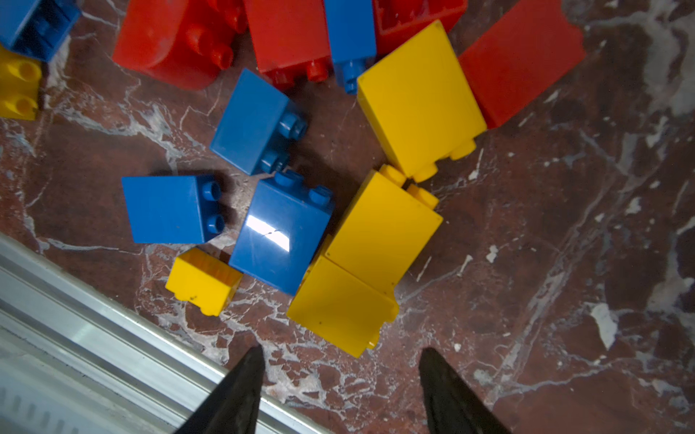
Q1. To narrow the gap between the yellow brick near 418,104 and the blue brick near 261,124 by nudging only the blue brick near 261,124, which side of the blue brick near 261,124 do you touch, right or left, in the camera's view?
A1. Left.

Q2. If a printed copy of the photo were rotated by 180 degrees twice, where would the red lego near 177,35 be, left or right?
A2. Left.

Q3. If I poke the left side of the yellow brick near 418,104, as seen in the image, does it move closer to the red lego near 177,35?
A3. No.

